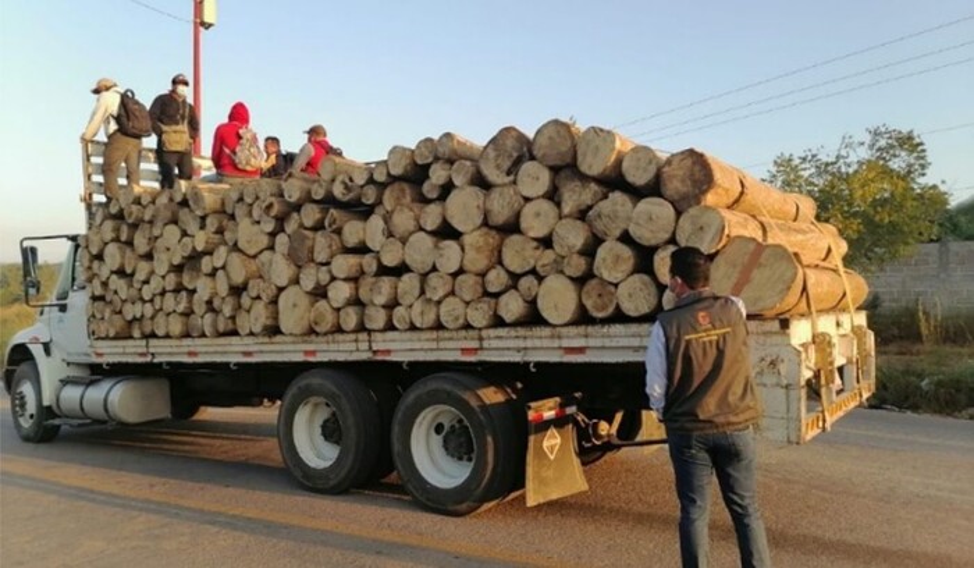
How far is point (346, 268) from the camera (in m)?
6.840
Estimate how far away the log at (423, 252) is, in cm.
640.2
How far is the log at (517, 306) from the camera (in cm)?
588.7
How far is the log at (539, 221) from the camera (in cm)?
576.6
